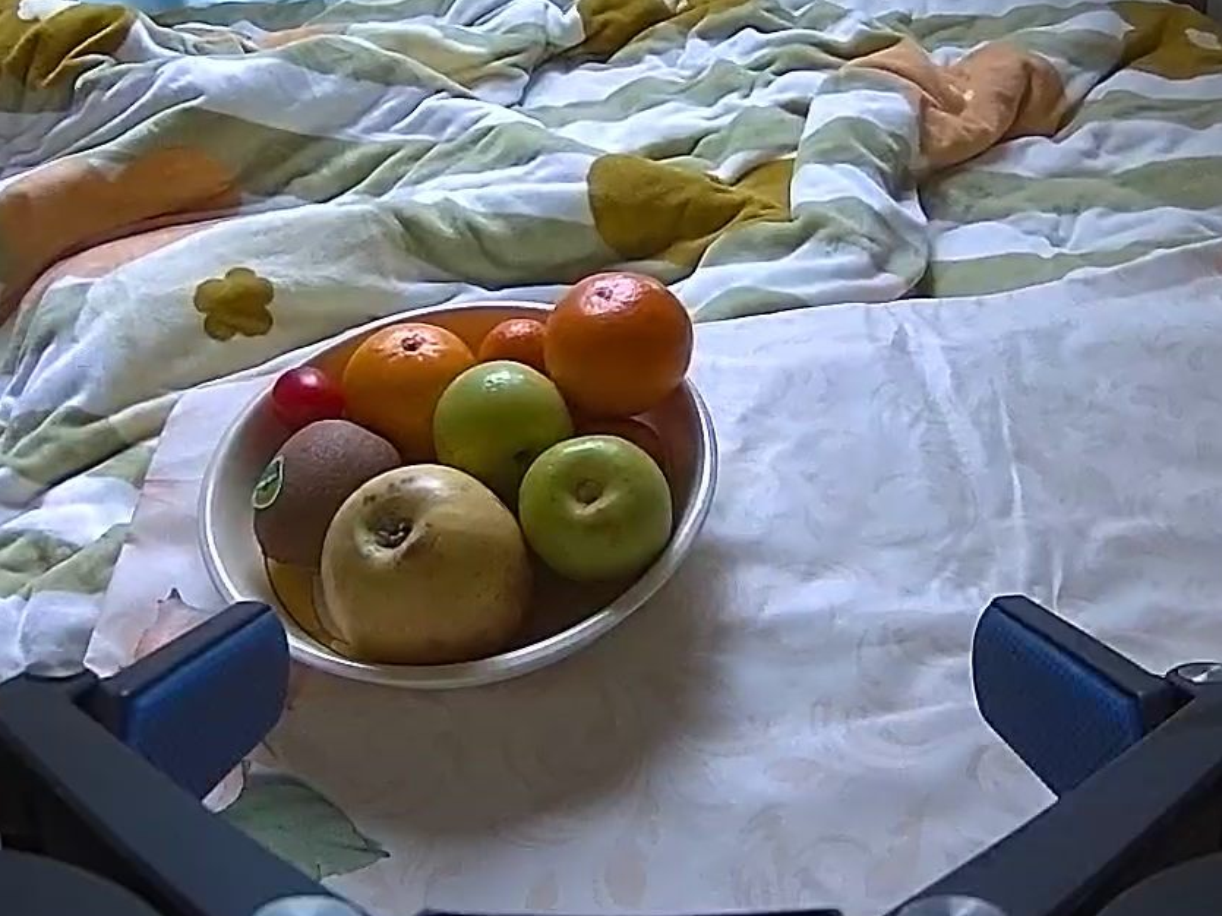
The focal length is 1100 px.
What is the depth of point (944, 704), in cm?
34.0
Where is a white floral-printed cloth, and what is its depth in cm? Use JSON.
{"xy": [1143, 447], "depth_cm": 42.2}
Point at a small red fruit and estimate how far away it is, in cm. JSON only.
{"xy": [306, 392], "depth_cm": 42.3}
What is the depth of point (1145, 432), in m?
0.43
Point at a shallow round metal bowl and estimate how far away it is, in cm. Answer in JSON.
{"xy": [574, 618], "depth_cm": 35.9}
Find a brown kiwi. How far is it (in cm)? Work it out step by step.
Position in the image: (299, 492)
Opposite edges: (262, 550), (363, 427)
Apparent size = sqrt((363 - 262)^2 + (550 - 427)^2) = 159 px
Physical size ≈ 5.9 cm
Distance from the camera = focal length * physical size / apparent size = 1100 * 5.9 / 159 = 40.8 cm
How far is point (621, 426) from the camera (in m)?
0.41
